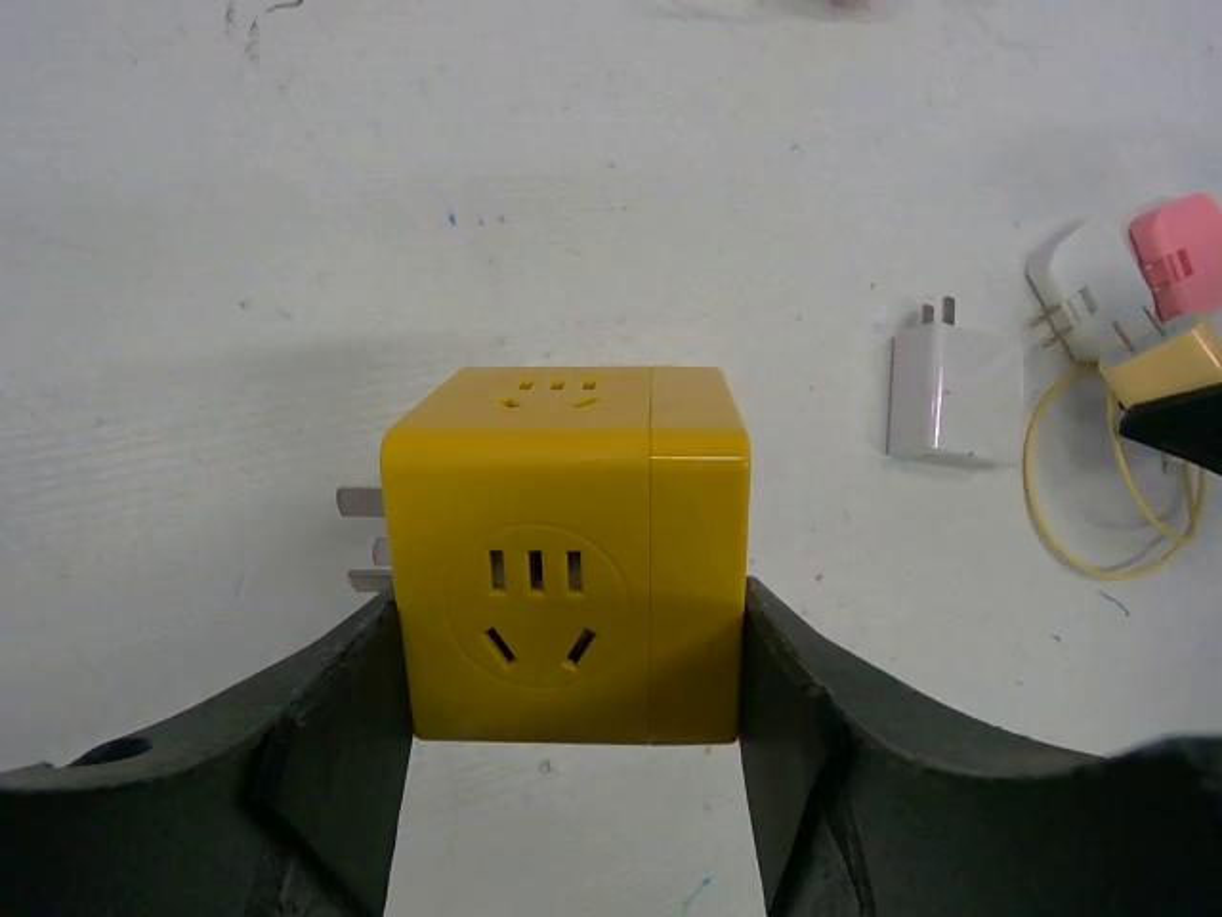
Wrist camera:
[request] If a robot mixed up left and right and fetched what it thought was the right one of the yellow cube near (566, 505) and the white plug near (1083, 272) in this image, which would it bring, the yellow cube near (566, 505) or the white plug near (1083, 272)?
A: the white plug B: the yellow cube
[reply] B: the yellow cube
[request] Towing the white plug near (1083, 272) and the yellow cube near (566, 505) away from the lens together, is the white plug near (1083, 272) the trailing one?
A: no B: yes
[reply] A: no
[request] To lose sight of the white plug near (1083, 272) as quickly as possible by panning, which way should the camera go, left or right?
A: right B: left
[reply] B: left
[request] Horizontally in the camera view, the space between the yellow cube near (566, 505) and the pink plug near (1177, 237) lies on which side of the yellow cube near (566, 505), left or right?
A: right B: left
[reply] A: right
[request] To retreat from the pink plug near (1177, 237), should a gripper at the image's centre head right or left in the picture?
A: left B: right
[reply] A: left
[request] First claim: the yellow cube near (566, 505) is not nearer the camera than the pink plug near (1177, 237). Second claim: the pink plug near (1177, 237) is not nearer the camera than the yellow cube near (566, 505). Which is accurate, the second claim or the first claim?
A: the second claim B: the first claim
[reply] A: the second claim
